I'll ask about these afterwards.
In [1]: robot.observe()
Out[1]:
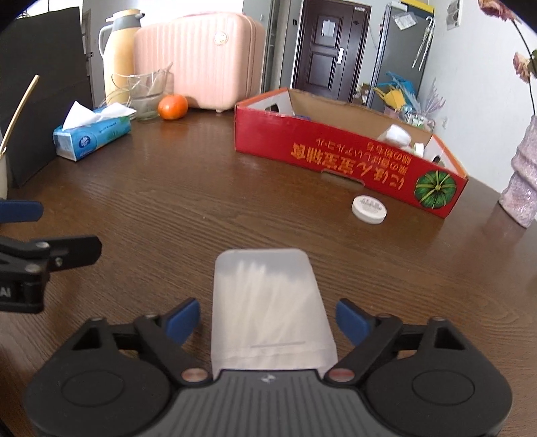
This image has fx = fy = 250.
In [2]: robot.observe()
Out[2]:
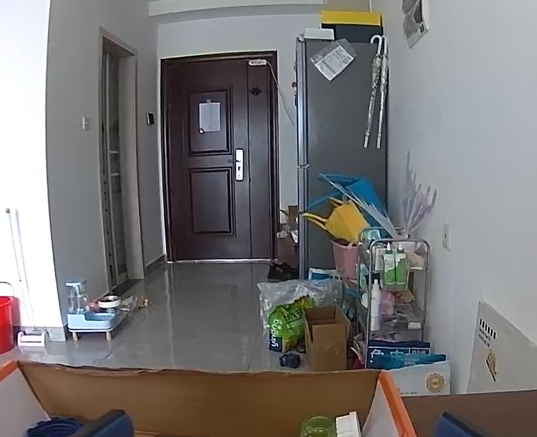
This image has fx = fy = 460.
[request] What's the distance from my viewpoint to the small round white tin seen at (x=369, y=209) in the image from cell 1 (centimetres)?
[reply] 26.1 cm
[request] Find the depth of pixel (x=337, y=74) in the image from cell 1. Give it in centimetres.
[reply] 361.2 cm
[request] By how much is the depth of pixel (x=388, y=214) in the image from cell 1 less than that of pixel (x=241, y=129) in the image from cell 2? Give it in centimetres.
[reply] 430.7 cm
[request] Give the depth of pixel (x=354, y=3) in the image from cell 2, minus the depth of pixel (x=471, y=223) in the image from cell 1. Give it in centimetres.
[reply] 301.6 cm
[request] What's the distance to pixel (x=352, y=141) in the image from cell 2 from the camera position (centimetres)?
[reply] 284.4 cm
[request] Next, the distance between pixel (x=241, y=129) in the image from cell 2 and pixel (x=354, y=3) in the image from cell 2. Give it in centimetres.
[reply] 176.1 cm
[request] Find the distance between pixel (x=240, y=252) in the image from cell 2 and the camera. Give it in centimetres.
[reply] 471.4 cm
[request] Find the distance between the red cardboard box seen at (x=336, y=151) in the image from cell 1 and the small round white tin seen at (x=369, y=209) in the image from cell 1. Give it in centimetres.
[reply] 8.9 cm
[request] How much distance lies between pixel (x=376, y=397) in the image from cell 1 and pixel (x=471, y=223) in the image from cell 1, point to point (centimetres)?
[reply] 39.0 cm
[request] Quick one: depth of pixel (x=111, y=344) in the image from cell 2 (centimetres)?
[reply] 258.2 cm
